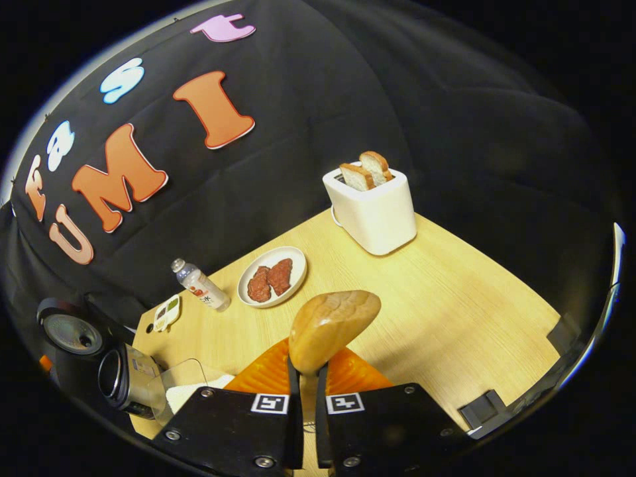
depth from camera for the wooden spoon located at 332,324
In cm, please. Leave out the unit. 8.3
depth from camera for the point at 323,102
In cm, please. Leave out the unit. 58.5
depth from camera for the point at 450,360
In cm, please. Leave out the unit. 20.8
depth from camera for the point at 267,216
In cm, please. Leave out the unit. 74.7
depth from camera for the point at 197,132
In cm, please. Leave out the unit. 51.4
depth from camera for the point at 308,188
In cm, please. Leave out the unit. 73.7
